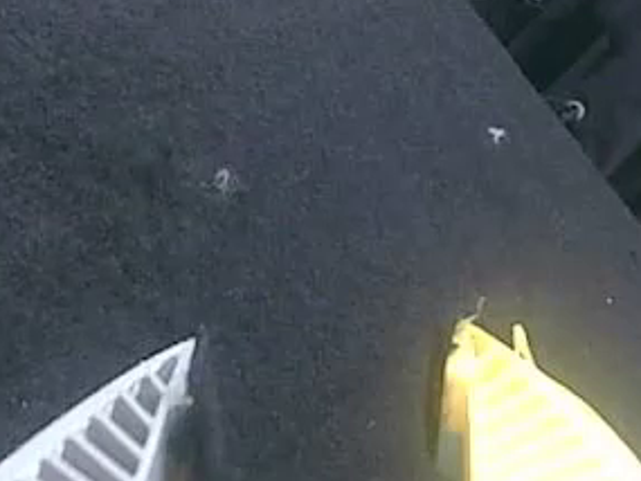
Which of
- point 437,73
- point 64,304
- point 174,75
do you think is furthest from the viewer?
point 437,73

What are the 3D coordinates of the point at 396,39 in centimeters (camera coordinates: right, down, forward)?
(2.7, -7.2, 36.5)

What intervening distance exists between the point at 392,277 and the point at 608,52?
0.872 ft

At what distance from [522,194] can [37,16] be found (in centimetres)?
18.5

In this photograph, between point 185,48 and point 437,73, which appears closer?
point 185,48

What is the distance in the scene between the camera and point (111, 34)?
26.9cm

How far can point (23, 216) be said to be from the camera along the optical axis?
0.731 feet

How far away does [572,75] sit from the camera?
0.528 metres

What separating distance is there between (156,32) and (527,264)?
146mm

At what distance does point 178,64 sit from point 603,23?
0.292 metres

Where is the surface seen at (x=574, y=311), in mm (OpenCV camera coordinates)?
(86, 24, 348)

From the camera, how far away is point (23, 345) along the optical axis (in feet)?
0.681

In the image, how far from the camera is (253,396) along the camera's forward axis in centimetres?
23.9

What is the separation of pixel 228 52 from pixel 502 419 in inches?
7.96

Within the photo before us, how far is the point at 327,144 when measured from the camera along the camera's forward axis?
30.6 cm

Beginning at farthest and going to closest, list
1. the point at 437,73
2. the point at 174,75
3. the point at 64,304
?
the point at 437,73, the point at 174,75, the point at 64,304

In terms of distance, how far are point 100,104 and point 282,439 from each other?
9.3cm

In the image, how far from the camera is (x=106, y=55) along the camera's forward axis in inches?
10.42

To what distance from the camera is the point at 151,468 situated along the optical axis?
0.351ft

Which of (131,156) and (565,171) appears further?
(565,171)

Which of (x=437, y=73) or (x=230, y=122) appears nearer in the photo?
(x=230, y=122)

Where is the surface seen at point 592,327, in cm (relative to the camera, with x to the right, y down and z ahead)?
(9.3, 2.9, 35.0)

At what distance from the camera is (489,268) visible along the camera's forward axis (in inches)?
12.90
